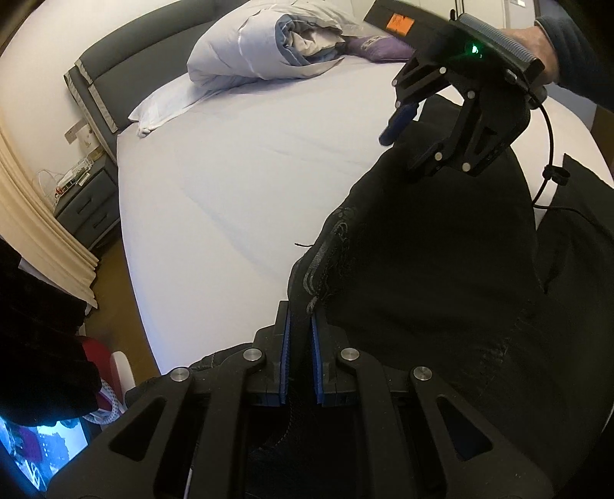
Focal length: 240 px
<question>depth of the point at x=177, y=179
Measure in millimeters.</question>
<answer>Around 408 millimeters.</answer>
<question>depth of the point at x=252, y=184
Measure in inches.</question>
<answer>Around 13.3 inches.</answer>
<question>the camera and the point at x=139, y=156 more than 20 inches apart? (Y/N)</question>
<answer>Y.</answer>
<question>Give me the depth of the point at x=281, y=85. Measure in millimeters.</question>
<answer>Around 689 millimeters.</answer>
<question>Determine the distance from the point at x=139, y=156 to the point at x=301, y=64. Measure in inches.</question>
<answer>Around 25.0 inches.</answer>
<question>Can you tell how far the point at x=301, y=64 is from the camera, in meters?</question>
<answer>Around 0.645 meters.</answer>
